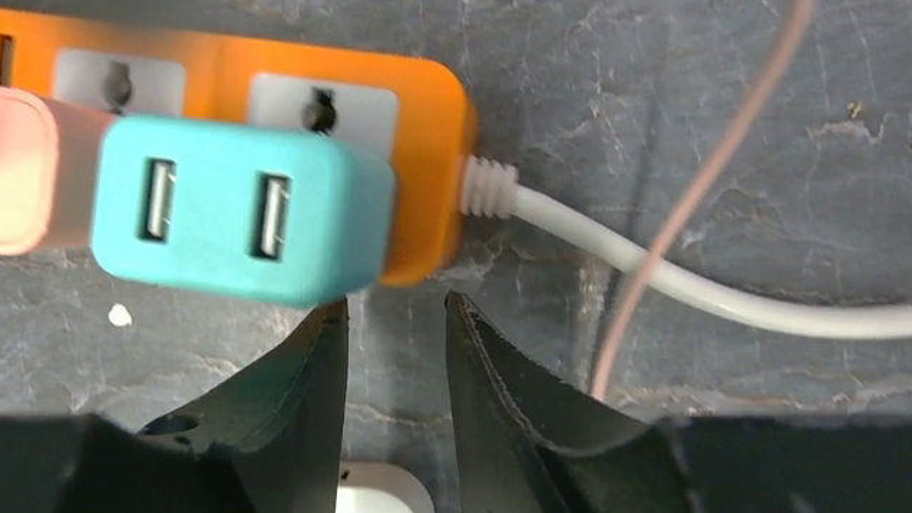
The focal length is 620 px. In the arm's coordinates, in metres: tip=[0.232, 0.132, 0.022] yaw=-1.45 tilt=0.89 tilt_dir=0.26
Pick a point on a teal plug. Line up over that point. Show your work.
Teal plug: pixel (243, 211)
Going straight down, the gripper lands at: (408, 299)
Offset right in the image ≈ -0.010 m
Offset up in the image ≈ 0.021 m
Image right, in the arm's axes = (cos(yaw), sin(yaw)) = (cos(-1.45), sin(-1.45)) = (0.121, -0.993)
Image up, in the arm's axes = (-sin(yaw), cos(yaw)) = (0.993, 0.121)
Move = offset right * image right + offset up * image up = -0.010 * (0.121, -0.993) + 0.021 * (0.993, 0.121) = (0.020, 0.012) m
Goal = tip + move = (0.232, 0.132) + (0.020, 0.012) = (0.252, 0.144) m
Distance to move = sqrt(0.020^2 + 0.012^2) = 0.023 m
Lined up before the move (within 0.02 m)? 0.023 >= 0.02, so no
